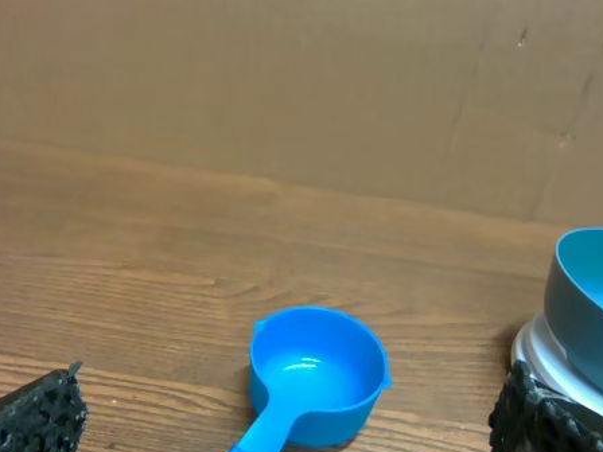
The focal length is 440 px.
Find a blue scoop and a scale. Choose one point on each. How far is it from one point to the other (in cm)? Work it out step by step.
Blue scoop: at (321, 378), depth ~ 30.7 cm
Scale: at (536, 349), depth ~ 32.1 cm
Gap across the image ~ 16.0 cm
Depth gap = 32.1 - 30.7 = 1.4 cm
Distance = sqrt(gap across the image**2 + depth gap**2) = sqrt(16.0**2 + 1.4**2) = 16.1 cm
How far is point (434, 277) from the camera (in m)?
0.451
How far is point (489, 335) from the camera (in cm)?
38.1
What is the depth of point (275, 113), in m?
0.573
